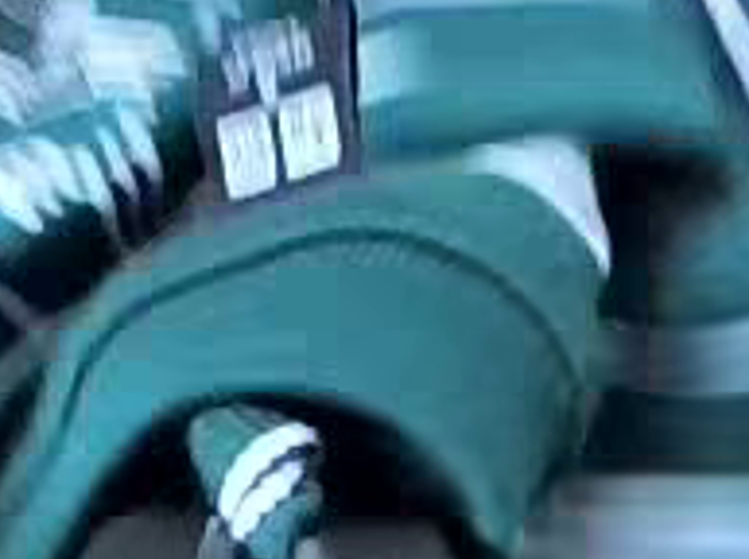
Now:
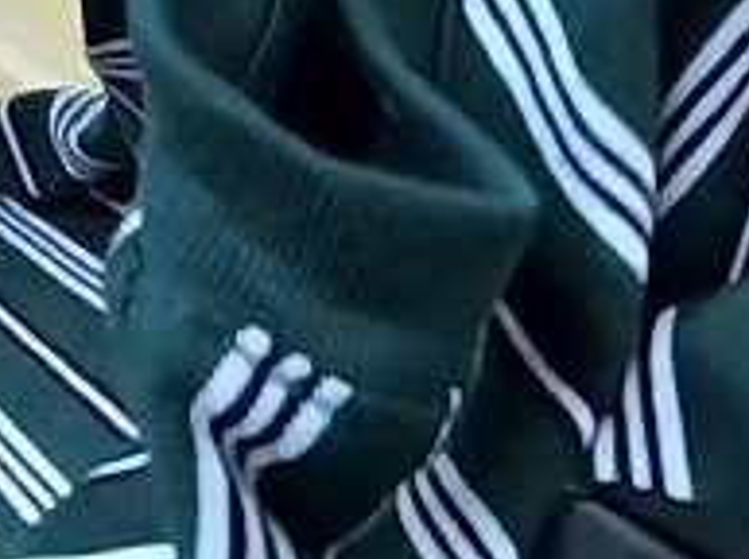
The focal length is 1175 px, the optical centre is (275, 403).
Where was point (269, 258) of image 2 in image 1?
moved
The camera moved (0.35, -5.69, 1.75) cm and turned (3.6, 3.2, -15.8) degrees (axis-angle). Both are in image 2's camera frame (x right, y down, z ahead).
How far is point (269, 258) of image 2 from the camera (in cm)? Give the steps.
Same point in image 1: it moved, so can't triangulate
Depth by eye ≈ 11.7 cm
